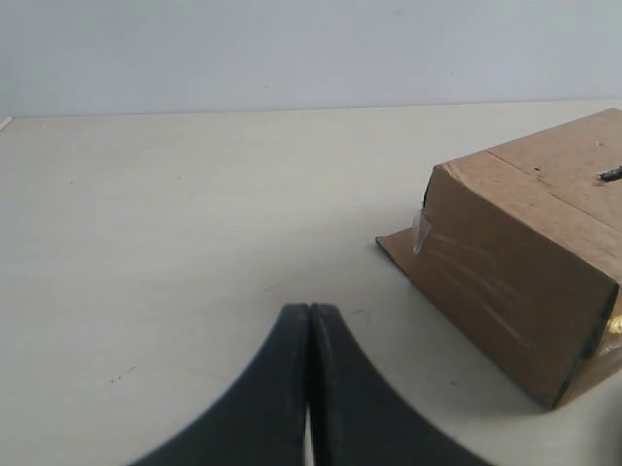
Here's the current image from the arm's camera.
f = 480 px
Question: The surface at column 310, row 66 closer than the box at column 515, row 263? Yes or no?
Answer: No

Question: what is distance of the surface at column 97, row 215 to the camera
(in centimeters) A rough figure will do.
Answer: The surface at column 97, row 215 is at a depth of 44 centimeters.

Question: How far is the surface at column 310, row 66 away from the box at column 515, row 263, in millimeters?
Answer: A string stretched from the surface at column 310, row 66 to the box at column 515, row 263 would measure 409 millimeters.

